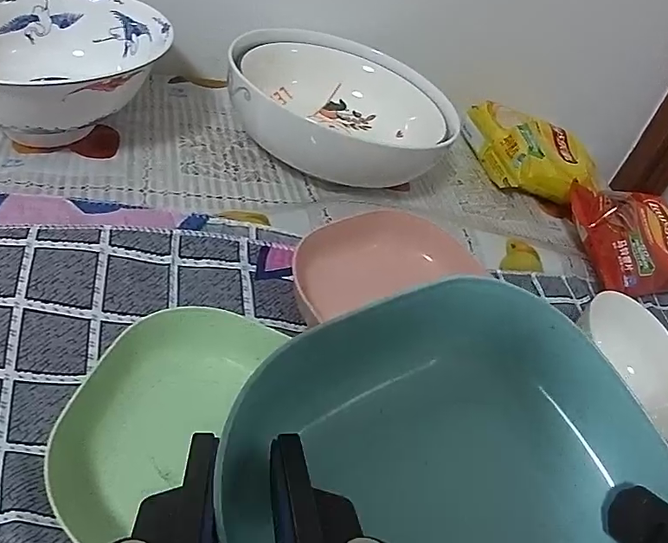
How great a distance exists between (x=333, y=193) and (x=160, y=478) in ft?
0.86

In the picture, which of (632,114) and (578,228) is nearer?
(578,228)

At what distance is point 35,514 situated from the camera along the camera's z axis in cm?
17.9

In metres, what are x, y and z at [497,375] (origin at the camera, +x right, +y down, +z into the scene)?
(0.056, 0.034, 0.171)

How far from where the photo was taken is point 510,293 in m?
0.17

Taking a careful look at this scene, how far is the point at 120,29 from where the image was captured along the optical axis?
1.271ft

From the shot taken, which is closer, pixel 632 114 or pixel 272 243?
pixel 272 243

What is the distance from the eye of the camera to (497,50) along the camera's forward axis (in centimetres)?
55.0

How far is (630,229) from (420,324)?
15.78 inches

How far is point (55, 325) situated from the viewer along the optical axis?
9.78 inches

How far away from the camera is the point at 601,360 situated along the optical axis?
161 mm

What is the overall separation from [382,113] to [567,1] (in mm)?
285

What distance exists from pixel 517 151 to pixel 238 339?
0.36m

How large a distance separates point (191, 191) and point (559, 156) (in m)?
0.40

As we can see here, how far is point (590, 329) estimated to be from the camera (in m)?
0.32

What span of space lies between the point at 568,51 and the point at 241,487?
0.64 meters

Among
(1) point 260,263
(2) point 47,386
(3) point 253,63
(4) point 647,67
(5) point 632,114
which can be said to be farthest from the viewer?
(5) point 632,114

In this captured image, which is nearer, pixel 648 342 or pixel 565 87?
pixel 648 342

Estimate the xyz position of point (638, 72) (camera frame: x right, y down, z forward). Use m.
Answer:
(0.428, -0.276, 0.613)

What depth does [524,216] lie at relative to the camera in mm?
508

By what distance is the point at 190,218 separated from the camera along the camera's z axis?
0.32 metres

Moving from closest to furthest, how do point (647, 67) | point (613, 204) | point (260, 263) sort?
point (260, 263), point (613, 204), point (647, 67)

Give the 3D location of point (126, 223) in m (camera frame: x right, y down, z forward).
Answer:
(-0.122, -0.030, 0.300)
